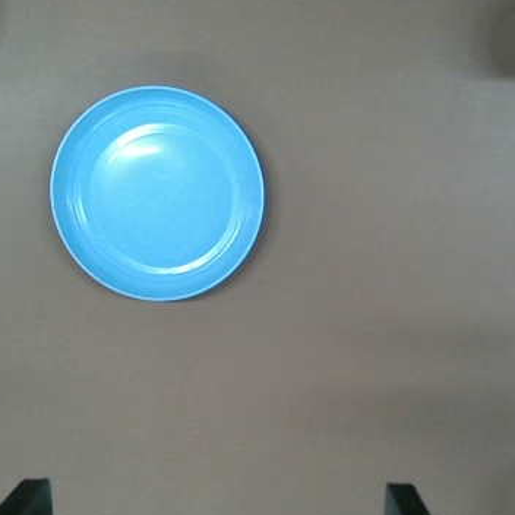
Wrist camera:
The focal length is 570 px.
- What is the two-direction offset between the gripper axis and the blue plate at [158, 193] in mm?
- left 84 millimetres, up 108 millimetres
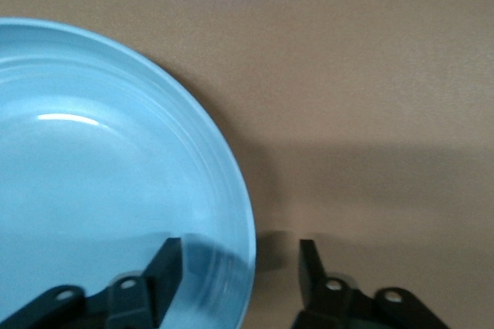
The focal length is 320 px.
- What is the two-direction offset between the gripper axis and the blue plate at [99, 180] in mm?
- left 70 millimetres, up 41 millimetres
